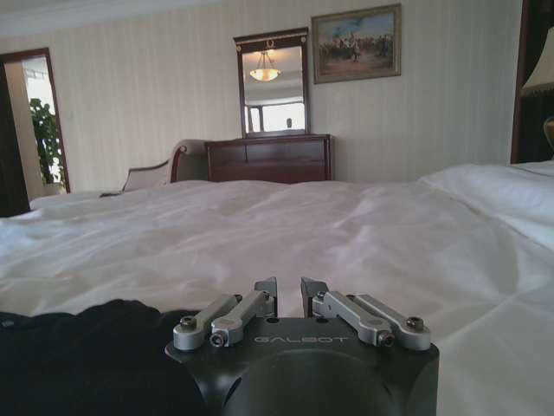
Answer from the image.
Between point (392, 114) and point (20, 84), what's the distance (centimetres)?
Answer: 452.0 cm
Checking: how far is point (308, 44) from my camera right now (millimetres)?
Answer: 3127 mm
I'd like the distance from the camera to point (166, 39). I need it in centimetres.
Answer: 344.0 cm
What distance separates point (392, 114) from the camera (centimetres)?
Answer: 306.2 cm
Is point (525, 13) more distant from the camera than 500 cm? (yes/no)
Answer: No
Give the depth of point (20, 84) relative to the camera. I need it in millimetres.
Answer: 4277 mm
